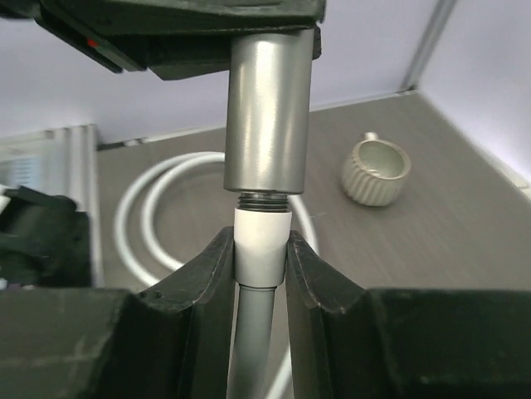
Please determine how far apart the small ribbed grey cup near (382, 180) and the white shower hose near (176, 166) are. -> About 325 millimeters
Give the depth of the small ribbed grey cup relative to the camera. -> About 470 millimeters
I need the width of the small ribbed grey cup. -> About 91 millimeters
